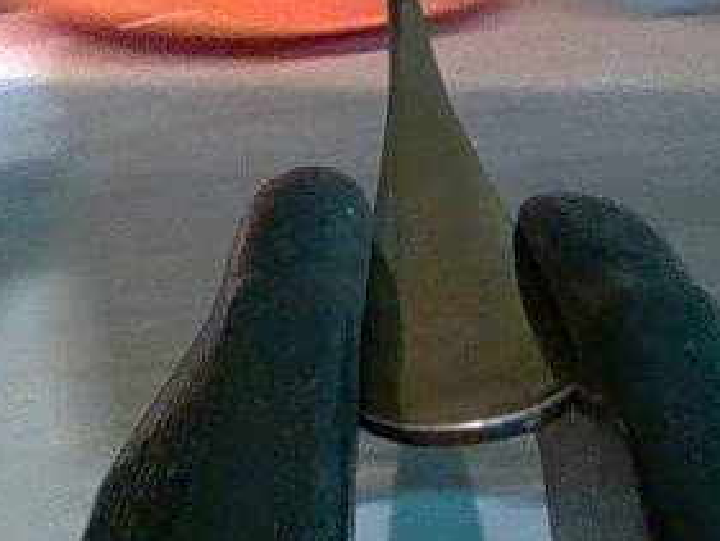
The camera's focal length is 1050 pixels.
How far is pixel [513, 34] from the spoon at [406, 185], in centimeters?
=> Best guess: 31 cm.
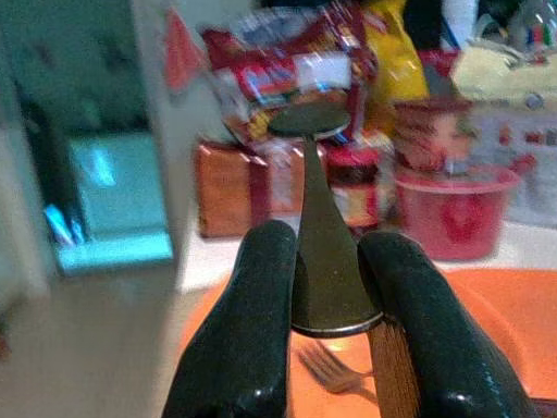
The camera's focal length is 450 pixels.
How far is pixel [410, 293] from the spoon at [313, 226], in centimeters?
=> Best guess: 5 cm.
